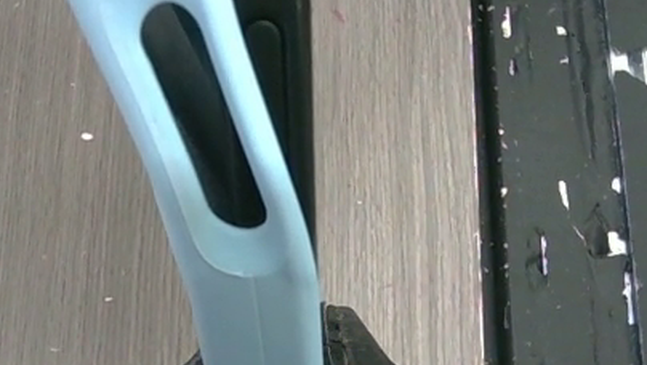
Input: Give me the range from the camera to the spot at pixel (x=181, y=63). Answer in a sentence.
Output: The camera is 0.056 metres from the spot at pixel (x=181, y=63).
Input: How far away does the spot at pixel (x=381, y=93) sit from the point where this was shot? Tell me briefly.
Output: About 0.351 metres from the camera.
Input: What's the range from the camera to the spot at pixel (x=405, y=60)? Tell me briefly.
Output: Roughly 0.358 metres from the viewpoint.
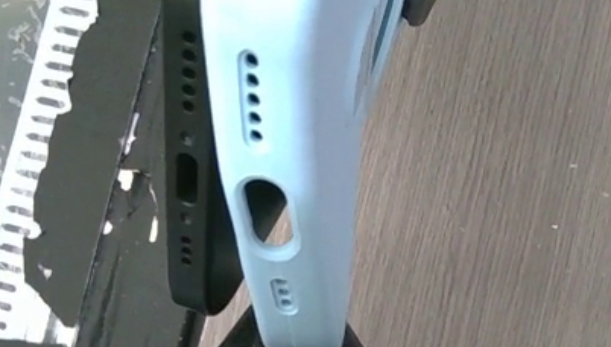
Input: Give me the range from the camera to the spot at pixel (x=271, y=119). Answer in a sentence.
Output: The camera is 0.075 metres from the spot at pixel (x=271, y=119).
Input: How far away does the spot at pixel (x=599, y=273) sit from the point where this was shot? Tell me briefly.
Output: About 0.349 metres from the camera.
Input: What's the range from the camera to the spot at pixel (x=306, y=346)? Tell me briefly.
Output: Roughly 0.103 metres from the viewpoint.
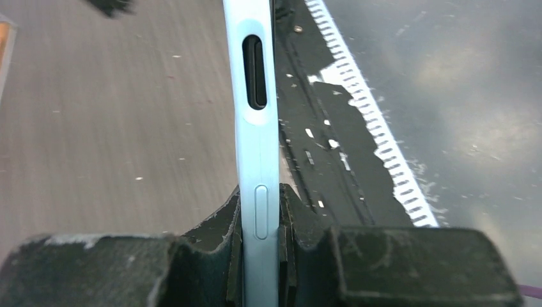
Input: Give me the range from the camera to the spot at pixel (x=41, y=44). Answer in a sentence.
Output: The camera is 0.435 metres from the spot at pixel (x=41, y=44).
Input: How far away does the spot at pixel (x=525, y=217) sit from the point where this was shot? Tell me briefly.
Output: About 0.312 metres from the camera.
Input: What's the range from the camera to the spot at pixel (x=254, y=249)? Tell me briefly.
Output: Roughly 0.084 metres from the viewpoint.
